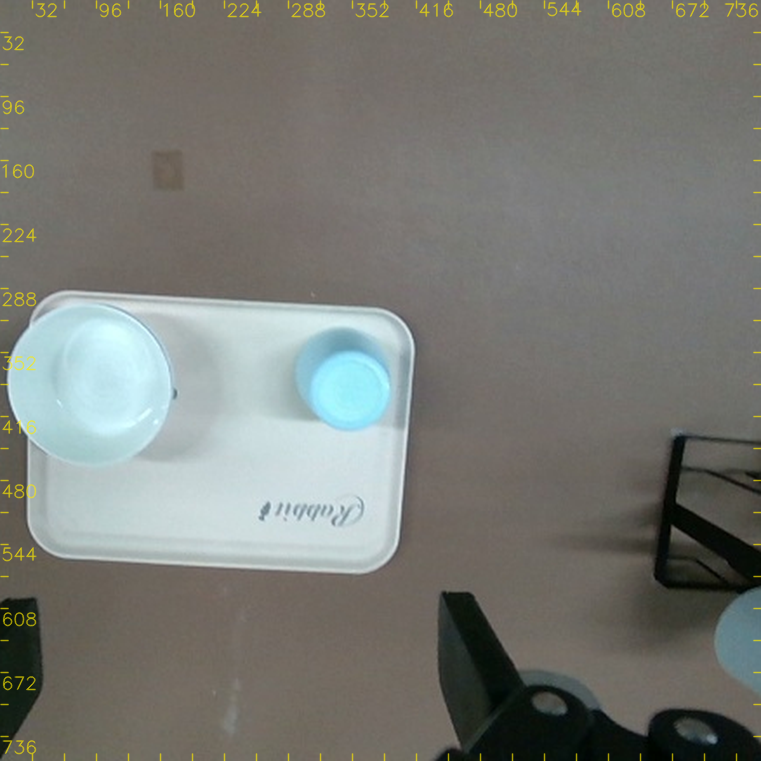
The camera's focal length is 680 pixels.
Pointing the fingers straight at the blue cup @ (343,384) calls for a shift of 1.9 inches to the right and 0.6 inches up.
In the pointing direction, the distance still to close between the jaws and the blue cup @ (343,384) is 11.6 inches.
